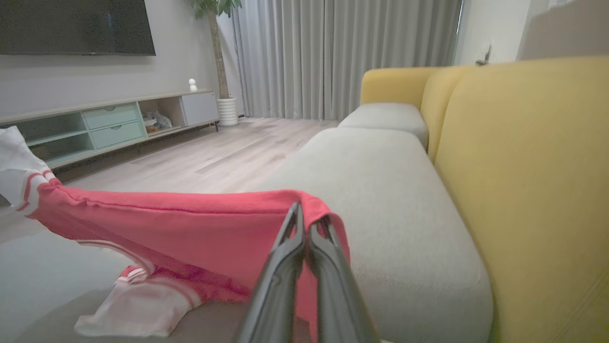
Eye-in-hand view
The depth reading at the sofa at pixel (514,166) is 0.42 m.
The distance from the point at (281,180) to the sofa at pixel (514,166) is 0.52 m.
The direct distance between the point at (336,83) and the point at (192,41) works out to 1.84 m.
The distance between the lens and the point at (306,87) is 3.32 m.
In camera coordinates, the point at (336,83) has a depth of 3.16 m.
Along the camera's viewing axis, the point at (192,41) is 2.72 m out.
